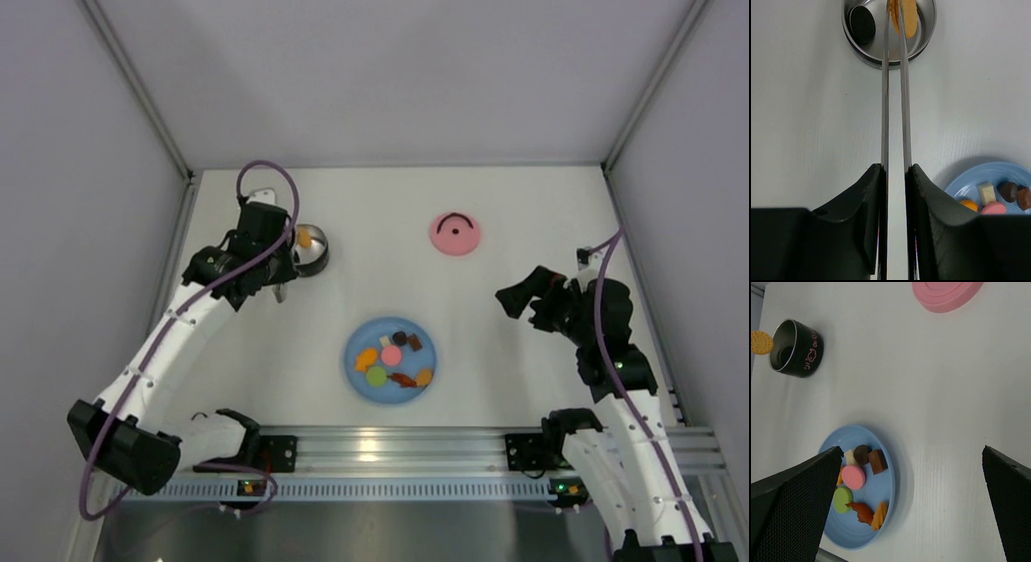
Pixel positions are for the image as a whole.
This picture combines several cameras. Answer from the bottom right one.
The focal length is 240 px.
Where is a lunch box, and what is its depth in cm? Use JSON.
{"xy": [797, 350], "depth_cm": 48.8}
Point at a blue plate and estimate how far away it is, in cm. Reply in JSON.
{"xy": [851, 528], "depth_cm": 39.6}
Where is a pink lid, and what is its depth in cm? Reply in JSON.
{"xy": [949, 283], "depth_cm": 34.5}
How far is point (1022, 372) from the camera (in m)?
0.287
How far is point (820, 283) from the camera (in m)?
0.590
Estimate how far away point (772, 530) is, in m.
0.084
